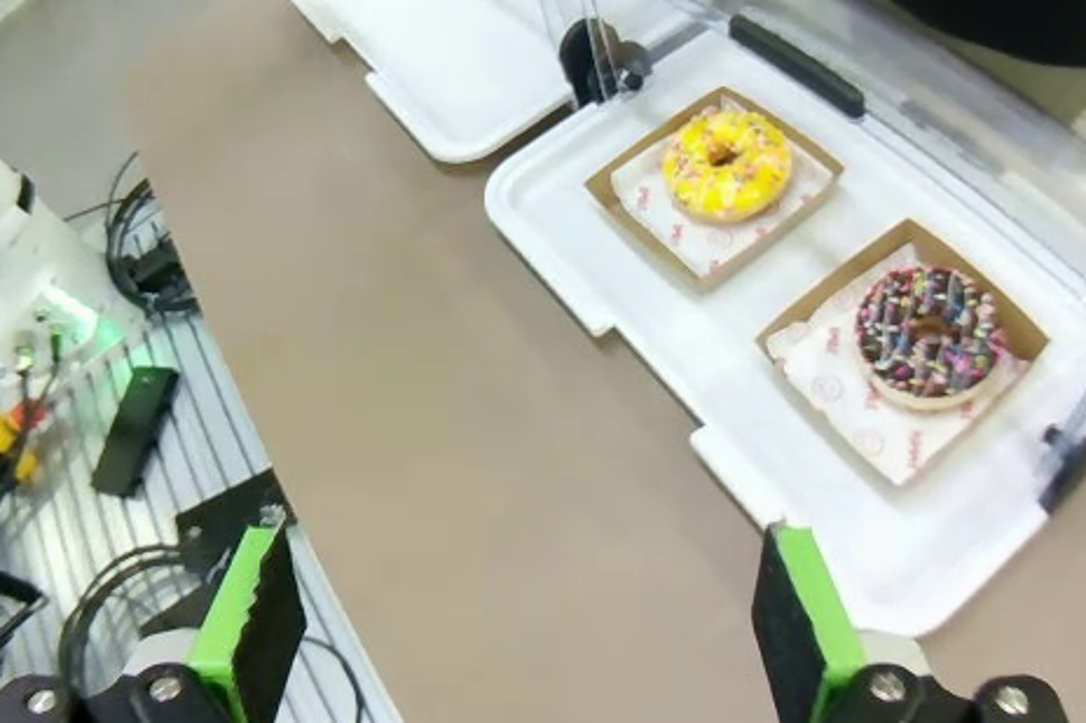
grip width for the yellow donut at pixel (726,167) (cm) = 9.5
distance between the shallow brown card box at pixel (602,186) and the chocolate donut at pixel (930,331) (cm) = 26.1
